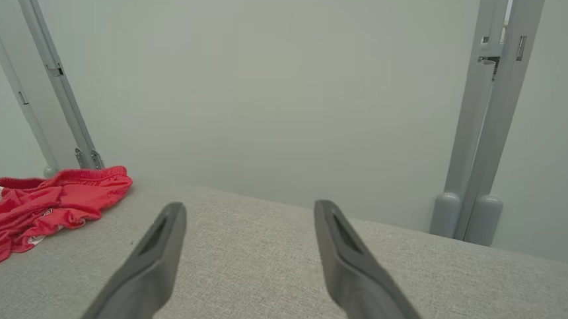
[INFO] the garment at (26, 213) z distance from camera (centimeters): 34.8
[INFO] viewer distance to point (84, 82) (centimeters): 79.1
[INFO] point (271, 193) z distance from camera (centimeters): 73.3
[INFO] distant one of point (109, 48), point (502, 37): point (109, 48)
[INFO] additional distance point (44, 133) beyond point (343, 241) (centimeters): 70.8
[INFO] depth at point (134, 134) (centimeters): 80.6
